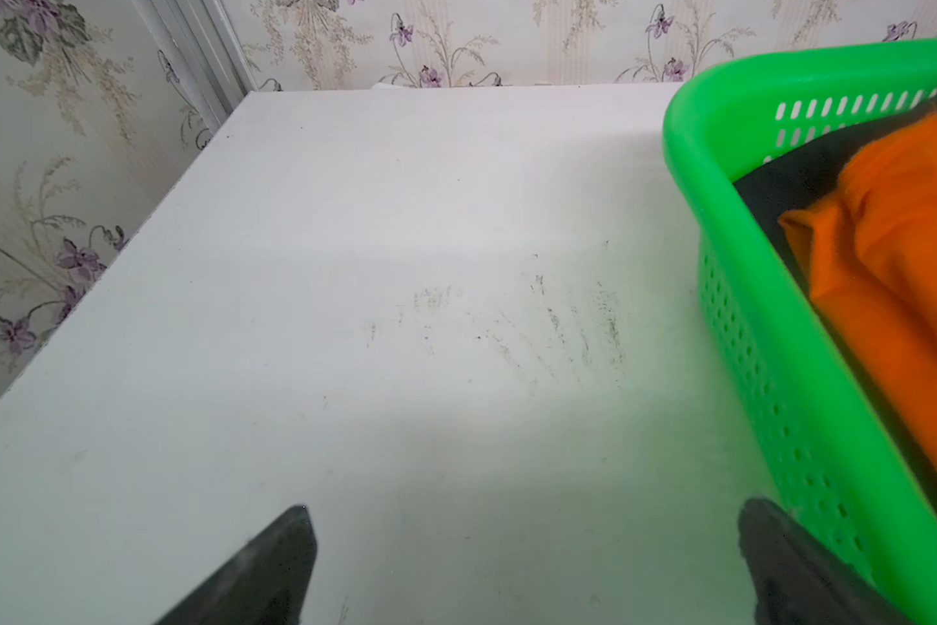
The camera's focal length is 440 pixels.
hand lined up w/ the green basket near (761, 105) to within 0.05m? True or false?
false
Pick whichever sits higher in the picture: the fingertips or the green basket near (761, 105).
the green basket near (761, 105)
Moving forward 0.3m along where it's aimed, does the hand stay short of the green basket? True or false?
false
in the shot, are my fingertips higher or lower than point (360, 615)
higher
